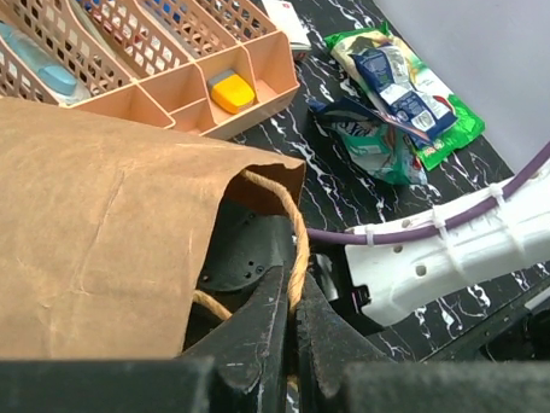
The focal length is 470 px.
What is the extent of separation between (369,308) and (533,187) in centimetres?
12.9

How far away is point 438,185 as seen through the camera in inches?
28.44

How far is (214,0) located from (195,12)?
0.093 metres

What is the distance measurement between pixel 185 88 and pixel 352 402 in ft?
1.799

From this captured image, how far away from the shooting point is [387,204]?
656 mm

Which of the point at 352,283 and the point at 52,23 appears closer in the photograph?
the point at 352,283

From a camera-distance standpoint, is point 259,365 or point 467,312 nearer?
point 259,365

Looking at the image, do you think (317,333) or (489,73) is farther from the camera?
(489,73)

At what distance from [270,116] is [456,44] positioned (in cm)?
47.4

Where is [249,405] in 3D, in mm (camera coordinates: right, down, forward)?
(-2, 19, 44)

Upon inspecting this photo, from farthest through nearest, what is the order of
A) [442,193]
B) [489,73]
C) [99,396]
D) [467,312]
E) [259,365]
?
[489,73]
[442,193]
[467,312]
[259,365]
[99,396]

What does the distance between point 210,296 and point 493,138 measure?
781 millimetres

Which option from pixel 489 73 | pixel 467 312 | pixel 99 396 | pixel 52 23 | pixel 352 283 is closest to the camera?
pixel 99 396

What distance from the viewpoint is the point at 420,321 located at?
0.561 meters

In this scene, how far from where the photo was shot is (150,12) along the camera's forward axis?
0.657m

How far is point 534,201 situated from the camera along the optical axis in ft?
0.916

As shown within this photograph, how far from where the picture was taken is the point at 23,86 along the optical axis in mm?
470

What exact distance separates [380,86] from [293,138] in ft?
0.601

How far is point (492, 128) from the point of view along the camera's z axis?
0.873 m

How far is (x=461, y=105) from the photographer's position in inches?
32.91

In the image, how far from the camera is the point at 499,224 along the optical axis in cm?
28.6

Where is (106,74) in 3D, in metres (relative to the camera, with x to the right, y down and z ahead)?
(-0.180, -0.142, 0.517)

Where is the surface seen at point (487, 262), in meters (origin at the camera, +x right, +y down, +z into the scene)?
(0.136, 0.036, 0.294)
